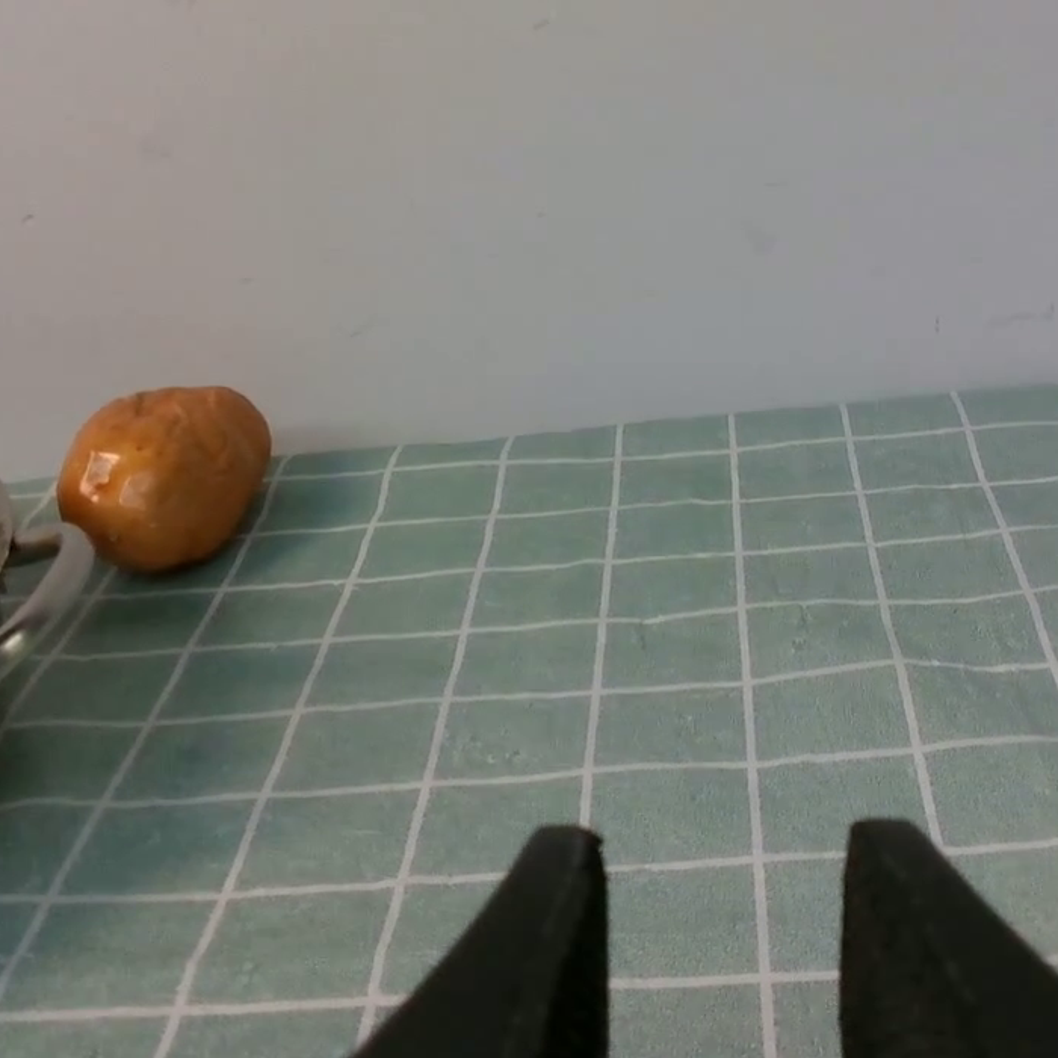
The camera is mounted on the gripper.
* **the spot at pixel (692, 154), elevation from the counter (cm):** 11.5
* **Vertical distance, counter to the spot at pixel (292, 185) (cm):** 11.9
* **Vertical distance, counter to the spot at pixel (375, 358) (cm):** 4.1
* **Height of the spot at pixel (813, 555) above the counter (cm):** 0.0
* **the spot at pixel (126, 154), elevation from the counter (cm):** 13.7
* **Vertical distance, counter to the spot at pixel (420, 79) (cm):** 15.4
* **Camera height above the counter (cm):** 25.5
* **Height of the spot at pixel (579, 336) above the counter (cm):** 4.3
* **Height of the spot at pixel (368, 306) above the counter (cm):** 6.5
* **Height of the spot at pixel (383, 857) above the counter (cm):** 0.0
